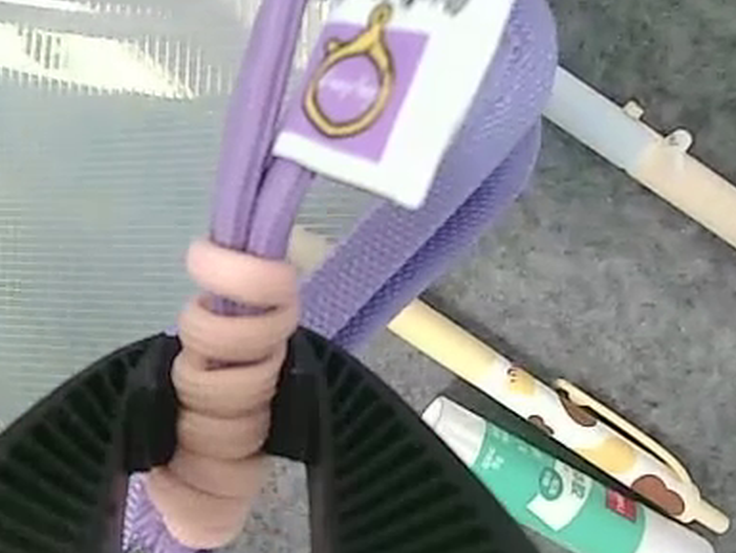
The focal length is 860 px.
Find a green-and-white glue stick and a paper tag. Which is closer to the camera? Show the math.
Green-and-white glue stick: pixel (561, 504), depth ≈ 22.1 cm
Paper tag: pixel (411, 35), depth ≈ 9.3 cm
Depths: 9.3 < 22.1
Closer: paper tag
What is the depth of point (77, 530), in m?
0.089
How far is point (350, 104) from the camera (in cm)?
9.7
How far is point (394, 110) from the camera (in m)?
0.092
